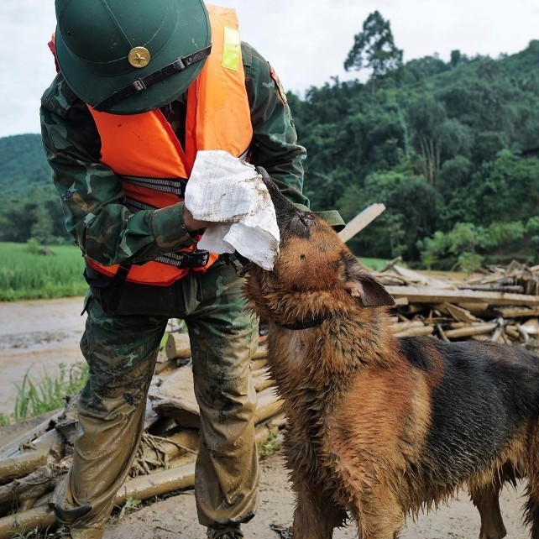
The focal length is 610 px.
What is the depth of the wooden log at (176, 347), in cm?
597.3
